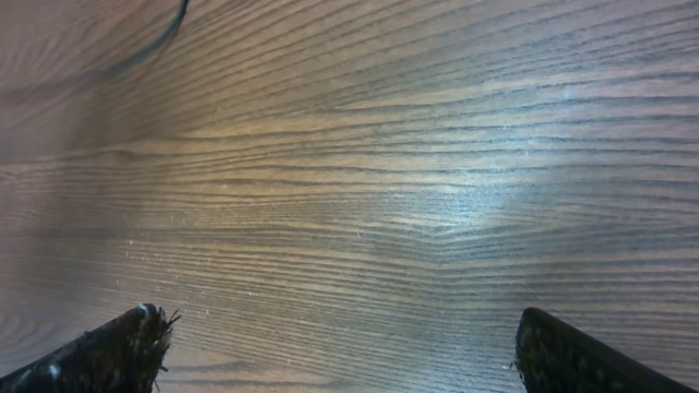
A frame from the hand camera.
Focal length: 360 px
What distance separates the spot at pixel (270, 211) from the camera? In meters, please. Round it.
0.23 m
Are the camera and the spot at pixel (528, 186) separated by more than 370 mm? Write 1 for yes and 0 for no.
0
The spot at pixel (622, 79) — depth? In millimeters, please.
156 mm
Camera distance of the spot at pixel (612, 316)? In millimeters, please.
154 mm
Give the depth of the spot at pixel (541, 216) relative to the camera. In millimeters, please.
167 mm
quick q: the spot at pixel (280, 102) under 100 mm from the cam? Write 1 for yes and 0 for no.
0
